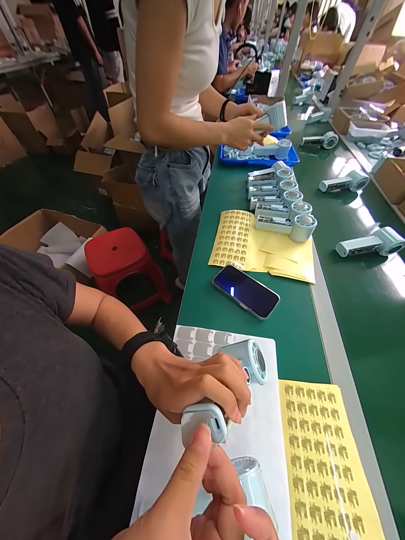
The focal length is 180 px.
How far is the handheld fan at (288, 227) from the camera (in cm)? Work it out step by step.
Opposite edges: (255, 226), (316, 226)
True size across the line of sight ≈ 17.4 cm
Size in the image = 316 - 255 = 61 px
Depth = focal length * true size / size in the image = 180 * 17.4 / 61 = 51.3 cm
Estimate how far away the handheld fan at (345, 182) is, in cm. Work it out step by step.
Opposite edges: (320, 191), (368, 176)
True size across the line of sight ≈ 18.3 cm
Size in the image = sqrt((368 - 320)^2 + (191 - 176)^2) = 50 px
Depth = focal length * true size / size in the image = 180 * 18.3 / 50 = 65.9 cm
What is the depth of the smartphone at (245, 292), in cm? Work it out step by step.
Opposite edges: (218, 273), (273, 310)
True size across the line of sight ≈ 15.5 cm
Size in the image = sqrt((273 - 218)^2 + (310 - 273)^2) = 66 px
Depth = focal length * true size / size in the image = 180 * 15.5 / 66 = 42.3 cm
